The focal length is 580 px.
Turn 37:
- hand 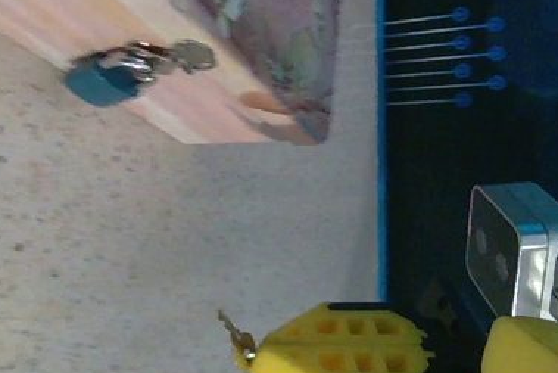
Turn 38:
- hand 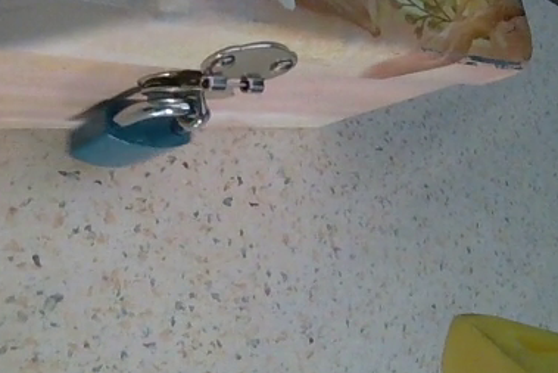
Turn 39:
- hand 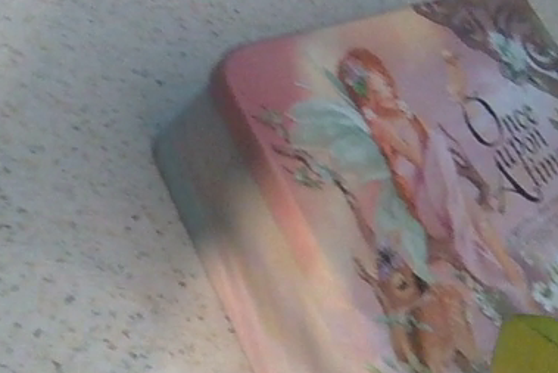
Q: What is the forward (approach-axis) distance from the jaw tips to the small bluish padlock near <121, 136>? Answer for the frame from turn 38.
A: 2.1 inches or so.
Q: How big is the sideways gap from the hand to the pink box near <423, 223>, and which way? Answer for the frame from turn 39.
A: I'd say 3.5 inches right.
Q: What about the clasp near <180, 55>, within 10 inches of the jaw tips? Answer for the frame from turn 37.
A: yes
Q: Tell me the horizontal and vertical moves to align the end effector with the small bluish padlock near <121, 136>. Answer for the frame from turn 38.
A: About 0.8 inches left and 0.4 inches up.
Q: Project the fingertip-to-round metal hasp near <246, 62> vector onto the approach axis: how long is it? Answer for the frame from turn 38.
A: It's 1.5 inches.
